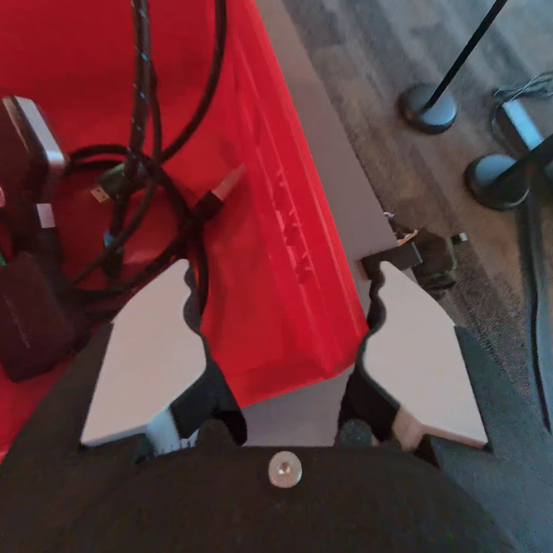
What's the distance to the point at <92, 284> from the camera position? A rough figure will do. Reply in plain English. Approximately 8in.
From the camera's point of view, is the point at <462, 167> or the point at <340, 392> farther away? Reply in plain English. It would be the point at <462, 167>.
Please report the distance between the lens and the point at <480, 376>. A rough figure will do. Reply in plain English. It's roughly 3in from the lens.
